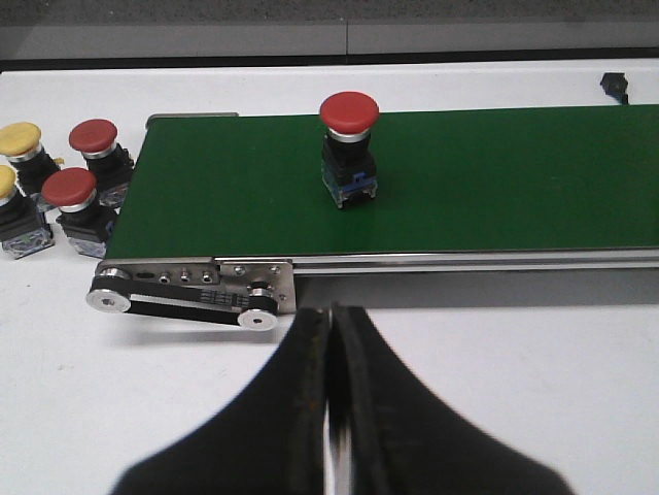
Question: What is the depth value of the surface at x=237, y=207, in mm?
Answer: 372 mm.

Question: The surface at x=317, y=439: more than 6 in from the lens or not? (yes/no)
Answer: No.

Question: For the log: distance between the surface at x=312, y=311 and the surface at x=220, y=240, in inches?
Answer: 9.7 in.

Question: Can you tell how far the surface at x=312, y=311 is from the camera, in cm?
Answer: 11.6 cm.

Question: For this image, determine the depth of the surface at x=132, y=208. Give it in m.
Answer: 0.372 m.

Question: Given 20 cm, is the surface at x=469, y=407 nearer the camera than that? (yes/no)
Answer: No.

